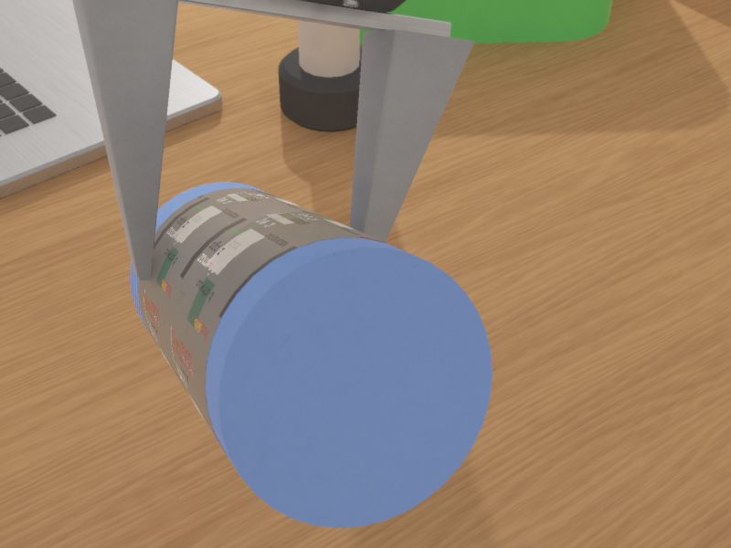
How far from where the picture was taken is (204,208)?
1.074 ft

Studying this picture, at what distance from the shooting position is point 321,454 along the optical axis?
0.24 metres

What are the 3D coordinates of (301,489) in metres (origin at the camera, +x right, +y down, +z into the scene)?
(-0.015, 0.051, 0.240)

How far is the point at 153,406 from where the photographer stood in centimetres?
47.9

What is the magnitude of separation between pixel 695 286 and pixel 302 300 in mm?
374

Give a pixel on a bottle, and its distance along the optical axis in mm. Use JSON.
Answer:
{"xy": [315, 353], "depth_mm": 235}

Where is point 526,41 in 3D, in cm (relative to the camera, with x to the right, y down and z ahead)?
(12.3, -17.7, 76.5)

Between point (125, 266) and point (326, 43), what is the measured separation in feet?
0.64

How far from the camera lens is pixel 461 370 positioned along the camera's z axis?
249 mm

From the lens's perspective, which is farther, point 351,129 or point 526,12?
point 526,12

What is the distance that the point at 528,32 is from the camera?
76.0 cm

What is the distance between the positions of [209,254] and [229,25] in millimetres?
539

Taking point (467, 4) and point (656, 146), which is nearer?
point (656, 146)

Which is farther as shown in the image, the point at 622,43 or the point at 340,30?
the point at 622,43

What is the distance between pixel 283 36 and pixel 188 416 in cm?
38.4

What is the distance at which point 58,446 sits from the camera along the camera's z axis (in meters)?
0.46

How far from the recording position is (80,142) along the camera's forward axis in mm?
631

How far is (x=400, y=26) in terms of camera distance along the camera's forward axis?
13.26 inches
